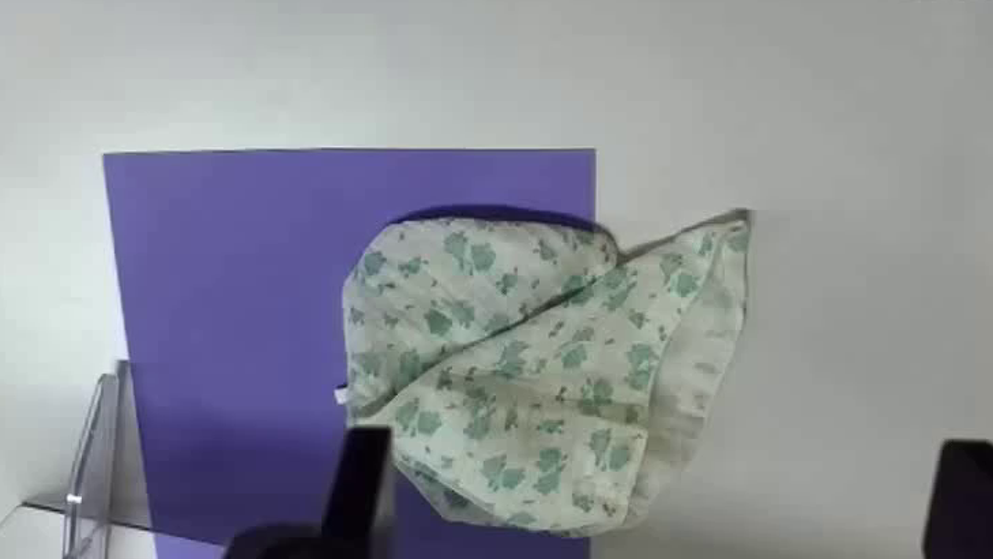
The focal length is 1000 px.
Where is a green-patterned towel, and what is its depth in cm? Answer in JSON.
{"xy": [537, 342], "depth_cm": 51.3}
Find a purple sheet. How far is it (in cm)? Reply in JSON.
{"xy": [247, 227], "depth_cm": 53.4}
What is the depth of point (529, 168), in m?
0.519
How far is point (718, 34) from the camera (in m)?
0.496
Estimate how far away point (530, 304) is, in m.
0.515
